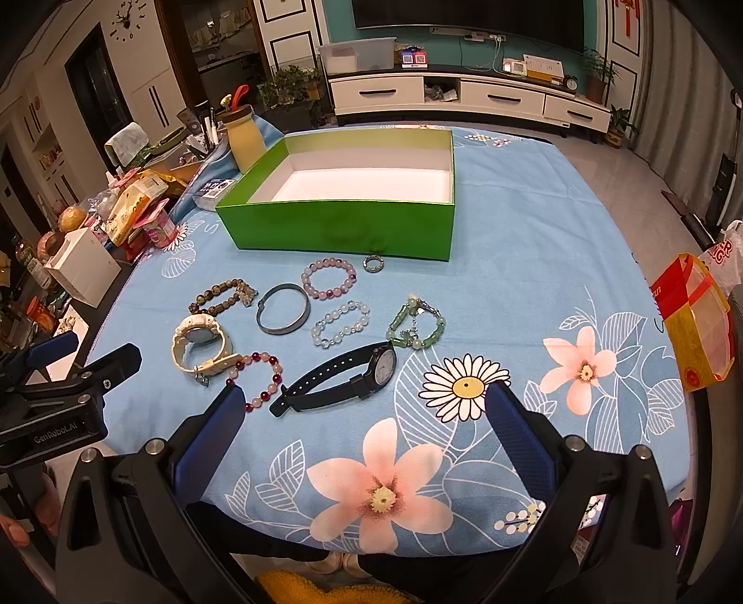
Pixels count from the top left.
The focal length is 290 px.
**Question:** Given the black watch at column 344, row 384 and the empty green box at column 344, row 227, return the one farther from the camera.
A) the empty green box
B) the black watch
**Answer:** A

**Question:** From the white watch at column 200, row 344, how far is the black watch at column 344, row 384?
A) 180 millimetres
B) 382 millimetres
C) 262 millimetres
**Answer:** A

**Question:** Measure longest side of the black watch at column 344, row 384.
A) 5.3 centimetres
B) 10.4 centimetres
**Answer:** B

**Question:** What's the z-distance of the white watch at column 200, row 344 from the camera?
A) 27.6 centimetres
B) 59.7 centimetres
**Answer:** A

